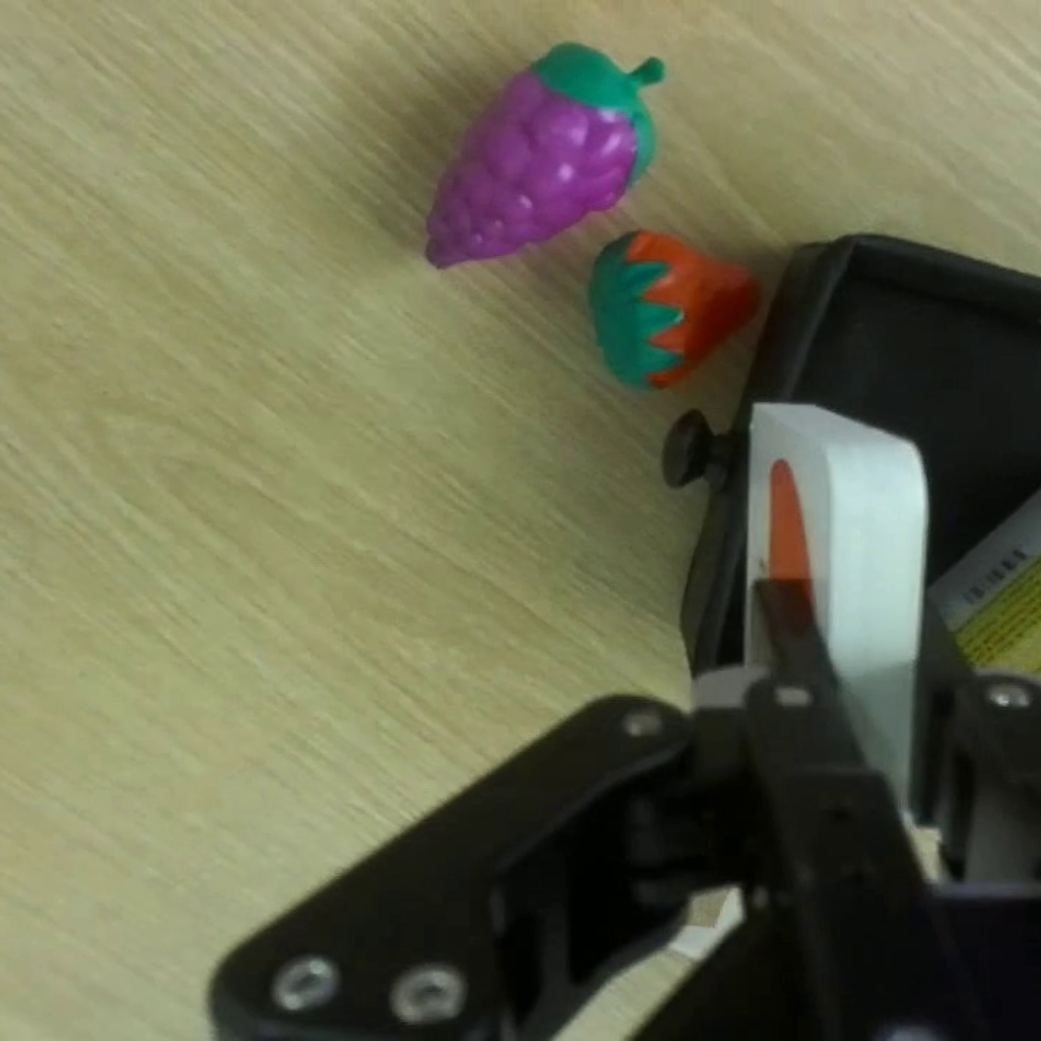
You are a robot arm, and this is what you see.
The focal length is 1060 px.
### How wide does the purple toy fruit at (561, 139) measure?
4.0 cm.

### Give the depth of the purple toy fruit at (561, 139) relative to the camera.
28.0 cm.

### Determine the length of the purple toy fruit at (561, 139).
6.9 cm.

